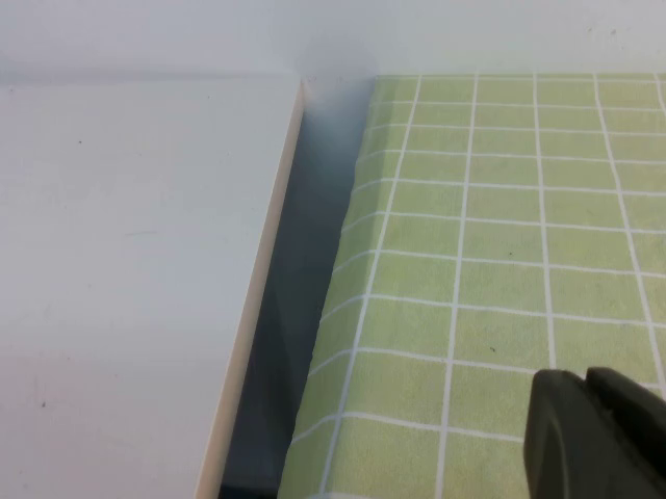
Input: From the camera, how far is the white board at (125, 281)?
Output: 389 millimetres
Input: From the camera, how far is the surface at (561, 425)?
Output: 90 millimetres
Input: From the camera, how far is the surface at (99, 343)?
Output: 350 millimetres
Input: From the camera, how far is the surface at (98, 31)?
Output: 556 millimetres
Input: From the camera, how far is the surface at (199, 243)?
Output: 412 millimetres
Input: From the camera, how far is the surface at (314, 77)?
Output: 563 millimetres
